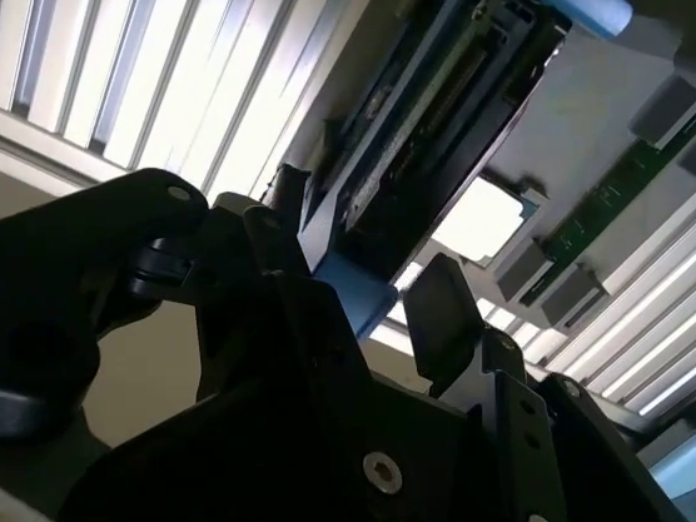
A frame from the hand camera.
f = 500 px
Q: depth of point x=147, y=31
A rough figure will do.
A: About 24 cm
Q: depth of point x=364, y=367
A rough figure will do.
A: About 8 cm
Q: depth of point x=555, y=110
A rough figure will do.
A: About 25 cm
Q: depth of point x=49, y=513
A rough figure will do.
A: About 6 cm
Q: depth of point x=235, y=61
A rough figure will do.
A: About 25 cm
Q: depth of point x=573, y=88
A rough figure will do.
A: About 24 cm
